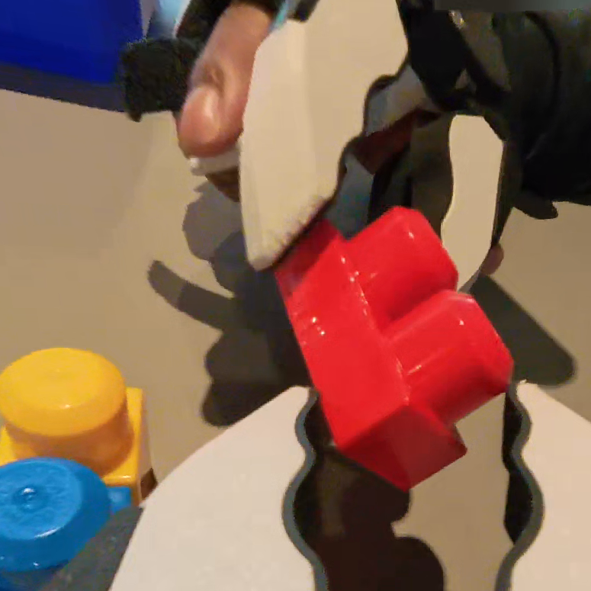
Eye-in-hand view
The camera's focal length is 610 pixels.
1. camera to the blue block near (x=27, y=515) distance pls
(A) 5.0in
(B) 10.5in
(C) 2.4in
(A) 5.0in
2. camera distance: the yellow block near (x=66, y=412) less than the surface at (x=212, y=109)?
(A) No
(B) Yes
(B) Yes
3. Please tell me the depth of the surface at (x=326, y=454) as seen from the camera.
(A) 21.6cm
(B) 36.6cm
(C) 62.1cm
(A) 21.6cm
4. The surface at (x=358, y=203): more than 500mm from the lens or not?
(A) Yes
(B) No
(B) No
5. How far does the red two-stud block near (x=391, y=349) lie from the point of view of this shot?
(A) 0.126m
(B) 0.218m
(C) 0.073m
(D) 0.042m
(A) 0.126m
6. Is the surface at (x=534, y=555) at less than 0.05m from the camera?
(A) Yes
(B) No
(B) No
